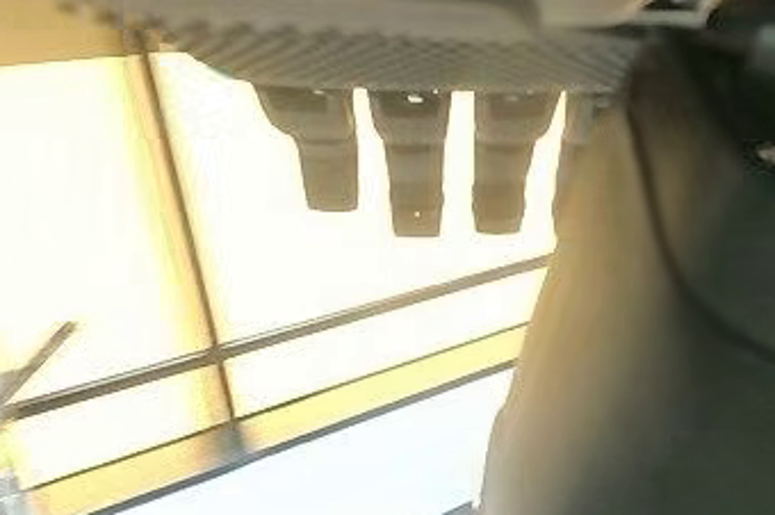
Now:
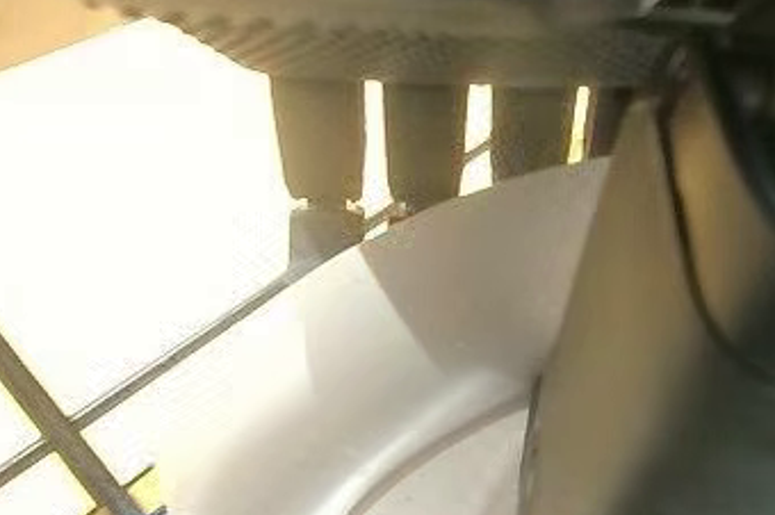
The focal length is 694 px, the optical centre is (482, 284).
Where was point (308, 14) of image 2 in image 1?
on the gripper
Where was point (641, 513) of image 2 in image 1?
on the gripper
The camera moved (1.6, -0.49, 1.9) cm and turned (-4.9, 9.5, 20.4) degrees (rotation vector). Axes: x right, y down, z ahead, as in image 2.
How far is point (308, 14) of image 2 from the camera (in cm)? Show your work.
In image 1: it moves with the camera, so can't triangulate
Depth: about 6.0 cm
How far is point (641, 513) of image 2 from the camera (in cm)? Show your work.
In image 1: it moves with the camera, so can't triangulate
Depth: about 6.8 cm
